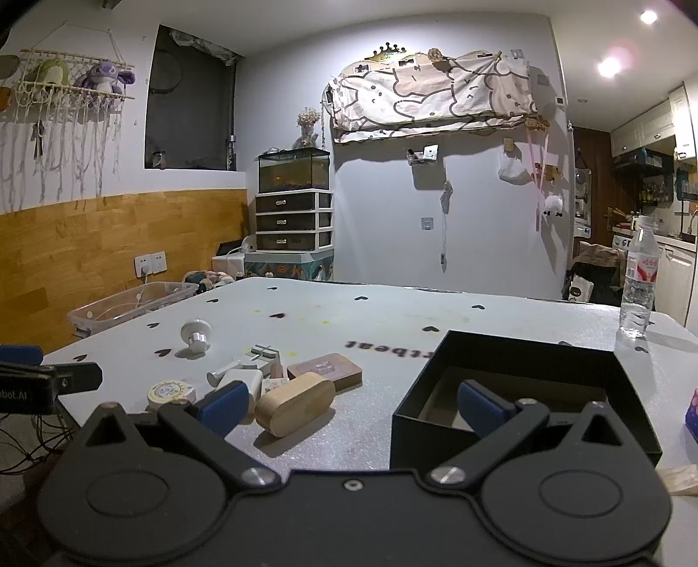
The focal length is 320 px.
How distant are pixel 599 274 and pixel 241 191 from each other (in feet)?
6.11

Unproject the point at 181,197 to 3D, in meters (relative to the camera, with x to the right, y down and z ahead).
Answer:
(-0.820, -0.494, 1.315)

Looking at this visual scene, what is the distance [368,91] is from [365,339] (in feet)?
4.39

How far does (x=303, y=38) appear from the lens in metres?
1.36

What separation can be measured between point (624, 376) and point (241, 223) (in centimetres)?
183.0

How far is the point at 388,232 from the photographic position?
4.970 feet

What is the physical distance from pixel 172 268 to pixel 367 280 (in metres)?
0.94

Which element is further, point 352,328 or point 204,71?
point 204,71

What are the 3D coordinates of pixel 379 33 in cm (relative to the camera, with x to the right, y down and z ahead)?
(11.7, -135.9, 122.1)

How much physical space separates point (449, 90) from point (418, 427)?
147.4 centimetres

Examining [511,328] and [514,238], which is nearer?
[511,328]

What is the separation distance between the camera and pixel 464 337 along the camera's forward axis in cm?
33.7

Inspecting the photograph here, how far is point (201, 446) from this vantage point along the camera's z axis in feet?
0.20

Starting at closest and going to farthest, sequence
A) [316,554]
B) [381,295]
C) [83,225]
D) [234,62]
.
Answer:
[316,554] < [381,295] < [83,225] < [234,62]

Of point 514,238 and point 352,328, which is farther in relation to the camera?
point 514,238

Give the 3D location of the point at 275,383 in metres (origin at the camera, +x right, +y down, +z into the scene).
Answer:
(-0.087, 0.088, 0.340)

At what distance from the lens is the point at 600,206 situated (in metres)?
2.63

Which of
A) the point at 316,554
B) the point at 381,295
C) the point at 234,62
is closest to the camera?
the point at 316,554

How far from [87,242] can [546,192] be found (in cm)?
186.4

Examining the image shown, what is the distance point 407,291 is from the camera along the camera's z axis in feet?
2.55

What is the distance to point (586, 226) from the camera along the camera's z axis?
2850 millimetres

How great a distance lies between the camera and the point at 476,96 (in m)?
1.14

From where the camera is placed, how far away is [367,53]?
1275 mm
